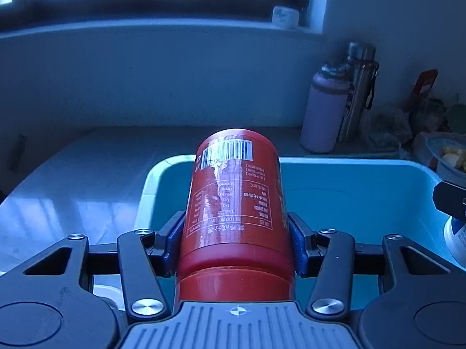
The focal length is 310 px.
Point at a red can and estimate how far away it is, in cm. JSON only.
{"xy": [235, 201], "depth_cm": 11.3}
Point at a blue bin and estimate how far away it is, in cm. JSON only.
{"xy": [364, 190], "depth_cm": 31.1}
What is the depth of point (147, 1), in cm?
65.6
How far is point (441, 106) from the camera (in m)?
0.651
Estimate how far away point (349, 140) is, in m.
0.678
